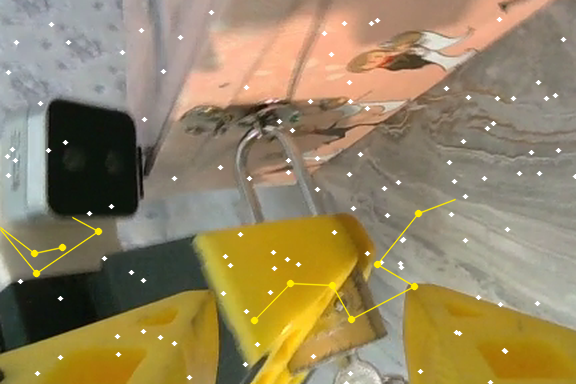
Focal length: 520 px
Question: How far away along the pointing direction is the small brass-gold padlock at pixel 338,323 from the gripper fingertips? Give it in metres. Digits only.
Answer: 0.029

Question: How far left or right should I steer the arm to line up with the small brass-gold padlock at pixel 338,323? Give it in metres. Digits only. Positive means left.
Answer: -0.007

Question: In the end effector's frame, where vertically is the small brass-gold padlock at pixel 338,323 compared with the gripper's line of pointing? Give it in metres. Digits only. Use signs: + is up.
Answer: -0.034

